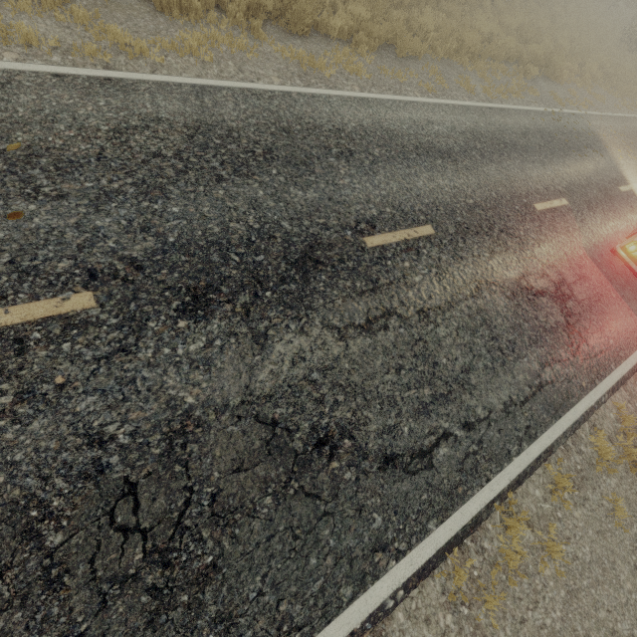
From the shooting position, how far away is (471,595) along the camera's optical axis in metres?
3.45

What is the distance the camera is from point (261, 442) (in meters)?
3.14

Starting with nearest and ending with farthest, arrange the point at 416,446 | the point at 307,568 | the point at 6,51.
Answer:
the point at 307,568
the point at 416,446
the point at 6,51

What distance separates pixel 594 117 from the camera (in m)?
12.2

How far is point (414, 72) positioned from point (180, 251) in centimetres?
883

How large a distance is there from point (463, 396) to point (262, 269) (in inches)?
124

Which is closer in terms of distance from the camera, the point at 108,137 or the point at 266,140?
the point at 108,137

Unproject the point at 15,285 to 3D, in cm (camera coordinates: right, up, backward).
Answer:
(-279, 31, -294)

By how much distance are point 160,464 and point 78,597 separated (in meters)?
0.95

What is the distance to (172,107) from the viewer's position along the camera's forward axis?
4.68 metres

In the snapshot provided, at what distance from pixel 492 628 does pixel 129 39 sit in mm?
9423

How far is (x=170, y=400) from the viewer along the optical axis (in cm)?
299

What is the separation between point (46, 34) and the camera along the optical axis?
4707 mm

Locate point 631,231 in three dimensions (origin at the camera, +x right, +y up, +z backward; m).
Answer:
(8.39, 2.33, -8.54)

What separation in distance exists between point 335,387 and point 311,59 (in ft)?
23.2

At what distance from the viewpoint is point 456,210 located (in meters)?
6.00

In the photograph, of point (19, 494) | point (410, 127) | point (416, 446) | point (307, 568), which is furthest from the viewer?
point (410, 127)

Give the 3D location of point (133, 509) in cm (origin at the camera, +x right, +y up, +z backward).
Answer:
(-150, -155, -259)

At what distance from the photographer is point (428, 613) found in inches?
127

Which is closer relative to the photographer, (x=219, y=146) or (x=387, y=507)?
(x=387, y=507)

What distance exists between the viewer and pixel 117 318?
3123 mm

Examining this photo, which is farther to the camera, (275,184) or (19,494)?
(275,184)

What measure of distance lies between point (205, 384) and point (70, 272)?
174cm
